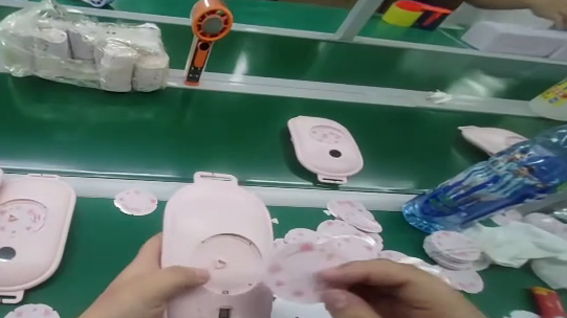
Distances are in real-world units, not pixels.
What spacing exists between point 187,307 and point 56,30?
1.863 feet

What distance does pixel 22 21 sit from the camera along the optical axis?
44.8cm

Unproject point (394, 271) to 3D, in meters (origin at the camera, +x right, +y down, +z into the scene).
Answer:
(0.056, 0.079, 0.197)

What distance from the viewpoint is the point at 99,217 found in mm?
317

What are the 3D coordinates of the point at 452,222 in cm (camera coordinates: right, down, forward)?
(18.7, 10.7, 48.9)

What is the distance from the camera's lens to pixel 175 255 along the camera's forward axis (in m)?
0.223

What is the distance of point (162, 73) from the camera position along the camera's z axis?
1.822ft

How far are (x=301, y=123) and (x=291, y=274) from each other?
1.406 ft

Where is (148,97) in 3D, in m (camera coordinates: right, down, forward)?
(-0.231, -0.151, 0.593)

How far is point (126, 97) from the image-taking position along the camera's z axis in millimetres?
580

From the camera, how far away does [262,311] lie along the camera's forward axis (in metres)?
0.248

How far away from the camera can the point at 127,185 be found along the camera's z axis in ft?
1.224

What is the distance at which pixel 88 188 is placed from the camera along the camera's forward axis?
1.135 ft

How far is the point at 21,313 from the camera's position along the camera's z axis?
0.199m

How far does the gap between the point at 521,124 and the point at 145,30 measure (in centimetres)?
86.0
